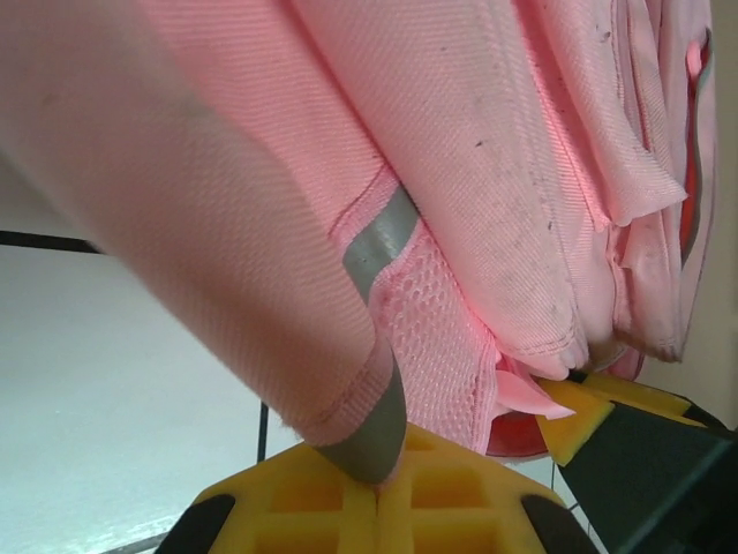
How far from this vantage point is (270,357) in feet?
0.209

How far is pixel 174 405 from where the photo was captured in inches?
6.36

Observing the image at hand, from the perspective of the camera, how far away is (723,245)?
0.543 metres

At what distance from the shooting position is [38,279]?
0.133 metres

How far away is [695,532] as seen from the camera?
0.163 meters

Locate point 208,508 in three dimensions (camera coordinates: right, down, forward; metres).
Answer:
(-0.021, 0.031, 0.061)

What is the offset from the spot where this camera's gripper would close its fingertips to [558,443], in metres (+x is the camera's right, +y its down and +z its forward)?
(0.077, 0.033, 0.092)

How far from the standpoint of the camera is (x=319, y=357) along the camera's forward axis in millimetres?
64

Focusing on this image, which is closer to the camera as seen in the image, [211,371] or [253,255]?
[253,255]

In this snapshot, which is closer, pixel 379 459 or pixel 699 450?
pixel 379 459

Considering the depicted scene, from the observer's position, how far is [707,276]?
1.808 ft

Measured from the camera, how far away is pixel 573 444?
0.597 ft

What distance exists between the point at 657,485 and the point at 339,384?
0.524 ft

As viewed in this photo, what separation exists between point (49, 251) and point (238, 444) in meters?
0.097

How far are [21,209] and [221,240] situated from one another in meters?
0.105

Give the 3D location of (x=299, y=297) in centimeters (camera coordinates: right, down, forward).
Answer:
(-0.9, 0.2, 6.4)

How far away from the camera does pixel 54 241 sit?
135 mm

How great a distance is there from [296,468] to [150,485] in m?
0.114

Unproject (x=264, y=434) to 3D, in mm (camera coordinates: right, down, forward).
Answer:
(-42, 64, 188)

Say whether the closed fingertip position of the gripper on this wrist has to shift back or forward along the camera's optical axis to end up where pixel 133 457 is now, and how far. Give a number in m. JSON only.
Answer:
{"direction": "forward", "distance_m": 0.059}

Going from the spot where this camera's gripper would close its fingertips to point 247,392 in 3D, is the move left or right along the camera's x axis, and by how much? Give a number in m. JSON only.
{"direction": "left", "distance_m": 0.049}

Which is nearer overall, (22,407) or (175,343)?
(22,407)

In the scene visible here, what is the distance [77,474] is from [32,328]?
1.90 inches

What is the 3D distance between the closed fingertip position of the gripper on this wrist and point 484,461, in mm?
27

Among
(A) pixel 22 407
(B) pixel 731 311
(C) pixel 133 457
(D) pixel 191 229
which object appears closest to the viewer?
(D) pixel 191 229

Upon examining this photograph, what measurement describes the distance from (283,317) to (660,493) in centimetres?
17.0

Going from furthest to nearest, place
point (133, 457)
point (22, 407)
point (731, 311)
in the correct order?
point (731, 311) > point (133, 457) > point (22, 407)
